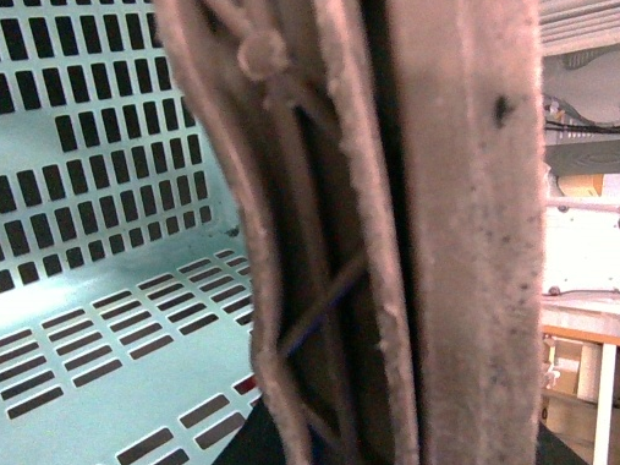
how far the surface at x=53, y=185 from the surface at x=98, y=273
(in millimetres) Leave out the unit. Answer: 64
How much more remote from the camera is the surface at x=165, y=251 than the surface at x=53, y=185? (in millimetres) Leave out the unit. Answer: 52
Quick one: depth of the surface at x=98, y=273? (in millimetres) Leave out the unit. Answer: 322
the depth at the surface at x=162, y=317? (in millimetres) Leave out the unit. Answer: 290
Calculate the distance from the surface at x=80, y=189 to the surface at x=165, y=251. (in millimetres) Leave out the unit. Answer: 71
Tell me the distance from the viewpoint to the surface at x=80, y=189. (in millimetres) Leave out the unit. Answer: 304
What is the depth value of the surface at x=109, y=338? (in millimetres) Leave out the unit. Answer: 277
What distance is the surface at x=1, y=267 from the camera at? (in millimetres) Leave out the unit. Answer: 287
